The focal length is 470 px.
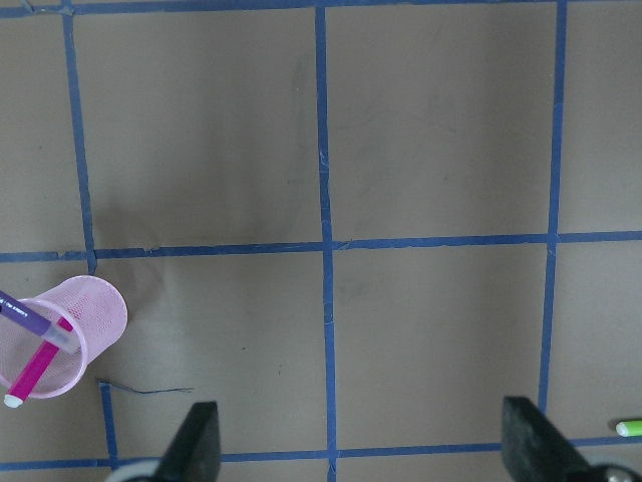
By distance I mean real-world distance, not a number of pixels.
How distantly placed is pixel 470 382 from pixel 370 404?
0.114 m

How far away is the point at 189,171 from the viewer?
1.551 feet

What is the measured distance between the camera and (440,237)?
0.491 meters

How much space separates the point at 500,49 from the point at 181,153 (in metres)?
0.333

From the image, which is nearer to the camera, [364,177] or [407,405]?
[364,177]

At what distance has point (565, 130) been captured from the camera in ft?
1.556

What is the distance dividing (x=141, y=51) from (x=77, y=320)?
26.0 centimetres

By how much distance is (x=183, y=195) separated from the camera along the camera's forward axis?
477mm

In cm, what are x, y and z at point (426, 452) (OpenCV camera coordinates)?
(11.9, 24.1, 53.3)

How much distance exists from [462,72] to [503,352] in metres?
0.301

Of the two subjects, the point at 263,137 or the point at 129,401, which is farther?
the point at 129,401

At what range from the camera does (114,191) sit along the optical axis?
0.474 m

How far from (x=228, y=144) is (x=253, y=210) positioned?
0.071 m

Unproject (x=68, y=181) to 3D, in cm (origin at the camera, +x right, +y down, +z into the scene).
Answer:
(-25.7, -6.1, 47.2)

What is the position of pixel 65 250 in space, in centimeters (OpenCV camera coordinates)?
(-26.7, 1.0, 48.4)

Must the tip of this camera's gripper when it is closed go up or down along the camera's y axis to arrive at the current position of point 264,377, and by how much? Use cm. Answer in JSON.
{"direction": "down", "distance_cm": 9.2}

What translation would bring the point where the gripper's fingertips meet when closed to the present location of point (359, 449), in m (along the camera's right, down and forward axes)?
(0.030, 0.179, 0.370)

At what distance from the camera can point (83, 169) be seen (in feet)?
1.542

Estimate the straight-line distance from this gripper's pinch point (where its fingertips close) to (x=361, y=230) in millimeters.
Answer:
336

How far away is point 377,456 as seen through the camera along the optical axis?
0.532 meters

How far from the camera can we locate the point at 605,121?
0.474 meters

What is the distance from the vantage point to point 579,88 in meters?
0.468

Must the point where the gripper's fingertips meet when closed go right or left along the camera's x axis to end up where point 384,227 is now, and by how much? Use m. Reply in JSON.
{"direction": "right", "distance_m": 0.053}

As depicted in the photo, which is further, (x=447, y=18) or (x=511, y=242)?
(x=511, y=242)

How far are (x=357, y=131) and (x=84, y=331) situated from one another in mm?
314
